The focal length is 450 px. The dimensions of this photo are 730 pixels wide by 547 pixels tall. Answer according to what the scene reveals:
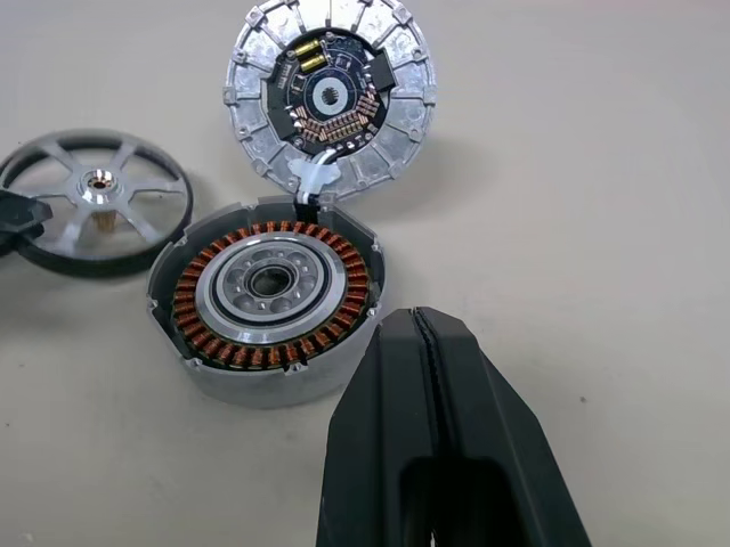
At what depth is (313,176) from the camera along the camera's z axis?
0.663ft

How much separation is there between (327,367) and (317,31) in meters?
0.14

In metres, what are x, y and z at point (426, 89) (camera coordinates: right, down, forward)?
(0.028, -0.078, 0.191)

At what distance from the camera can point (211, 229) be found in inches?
7.85

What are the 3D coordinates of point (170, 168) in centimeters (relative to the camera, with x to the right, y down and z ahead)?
(-9.8, -5.5, 23.4)

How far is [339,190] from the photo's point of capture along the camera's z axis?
0.669ft

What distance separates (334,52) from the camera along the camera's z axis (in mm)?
195

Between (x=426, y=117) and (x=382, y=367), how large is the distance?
0.15m

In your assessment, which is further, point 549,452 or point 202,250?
point 202,250

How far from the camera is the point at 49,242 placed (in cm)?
19.6

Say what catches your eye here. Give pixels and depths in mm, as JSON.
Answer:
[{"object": "lid", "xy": [332, 91], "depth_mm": 198}, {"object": "spoked rotor", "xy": [96, 201], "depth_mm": 204}, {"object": "motor housing", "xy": [269, 299], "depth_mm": 174}]

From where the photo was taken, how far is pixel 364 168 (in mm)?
201

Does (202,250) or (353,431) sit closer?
(353,431)

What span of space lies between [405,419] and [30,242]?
19.8cm

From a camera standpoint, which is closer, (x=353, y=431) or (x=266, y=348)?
(x=353, y=431)

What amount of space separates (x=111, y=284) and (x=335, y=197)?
4.42 inches

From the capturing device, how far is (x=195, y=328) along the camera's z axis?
0.17 meters

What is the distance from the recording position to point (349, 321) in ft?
0.55
